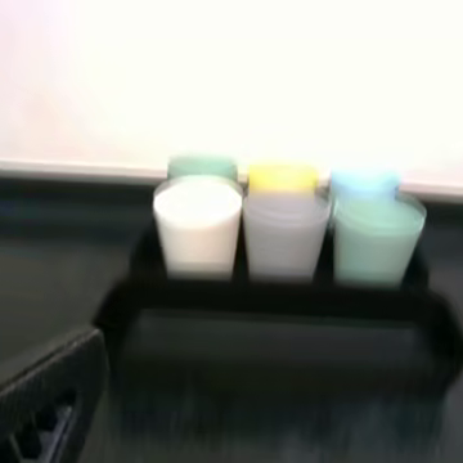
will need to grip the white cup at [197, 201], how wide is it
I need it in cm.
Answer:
6.6 cm
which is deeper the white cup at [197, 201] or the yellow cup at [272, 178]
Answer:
the yellow cup
